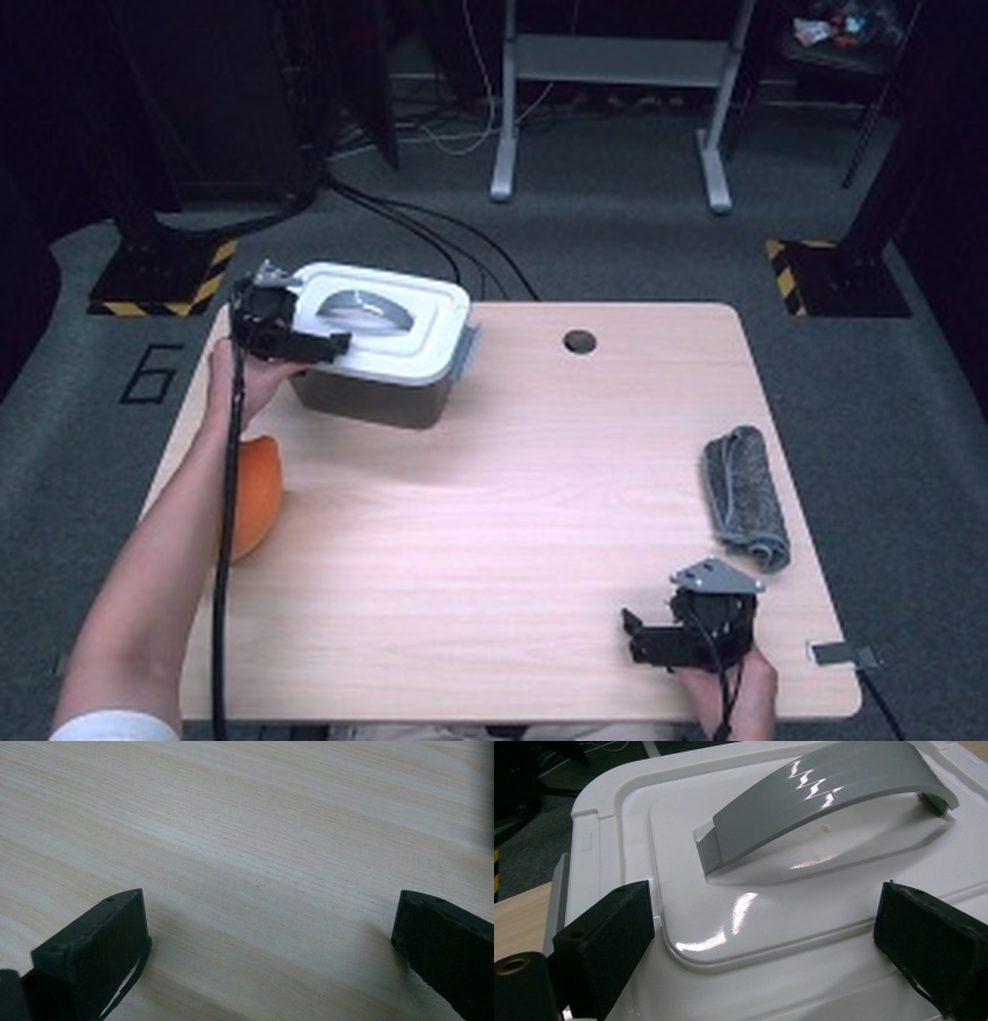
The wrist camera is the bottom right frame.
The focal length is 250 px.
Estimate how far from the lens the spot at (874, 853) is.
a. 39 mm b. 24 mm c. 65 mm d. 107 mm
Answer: d
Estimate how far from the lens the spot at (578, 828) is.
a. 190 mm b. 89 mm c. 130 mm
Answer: c
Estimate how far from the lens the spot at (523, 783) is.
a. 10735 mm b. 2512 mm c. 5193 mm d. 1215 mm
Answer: d
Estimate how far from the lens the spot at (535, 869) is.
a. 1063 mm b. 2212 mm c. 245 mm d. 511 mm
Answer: a
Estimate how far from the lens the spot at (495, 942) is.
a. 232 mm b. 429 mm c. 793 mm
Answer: a
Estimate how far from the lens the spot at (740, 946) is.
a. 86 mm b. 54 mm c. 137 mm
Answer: a
